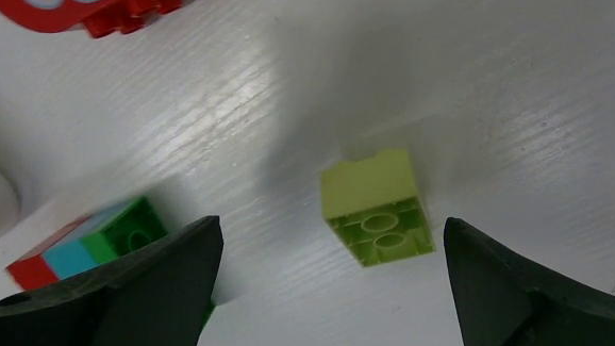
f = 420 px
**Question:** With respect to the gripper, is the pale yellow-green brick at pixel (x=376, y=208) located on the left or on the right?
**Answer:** right

